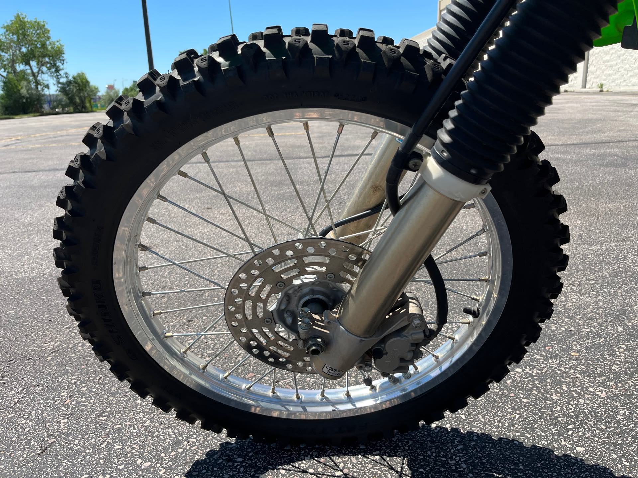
the aluminum wheel rim depth from viewpoint (inches): 40.6
direct distance the brake hose at pixel <426, 264>–the fork tube at pixel <397, 259> (inches): 3.4
lens-to-fork tube at pixel <397, 259> distance (inches): 33.6
measured depth of the brake rotor (inches): 37.9
depth to the brake hose (inches): 36.5
